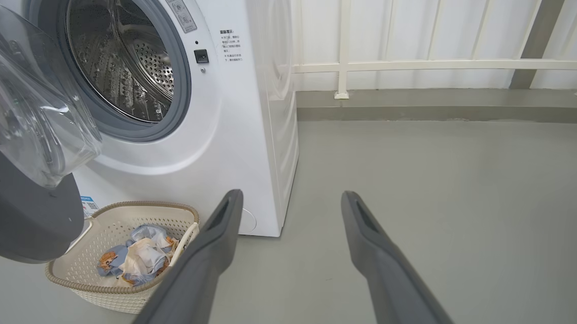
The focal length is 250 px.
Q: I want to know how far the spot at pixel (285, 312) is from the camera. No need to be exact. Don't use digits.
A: Forty-nine centimetres
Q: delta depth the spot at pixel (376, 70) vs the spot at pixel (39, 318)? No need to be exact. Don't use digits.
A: Seventy-three centimetres
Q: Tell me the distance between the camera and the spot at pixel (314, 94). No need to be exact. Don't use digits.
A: One hundred thirty-one centimetres
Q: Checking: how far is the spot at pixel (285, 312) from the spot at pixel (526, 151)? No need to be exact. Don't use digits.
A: Ninety-seven centimetres
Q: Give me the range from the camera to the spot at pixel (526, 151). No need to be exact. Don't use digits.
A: Eighty-seven centimetres
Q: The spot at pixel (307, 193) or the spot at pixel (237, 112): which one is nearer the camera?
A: The spot at pixel (237, 112)
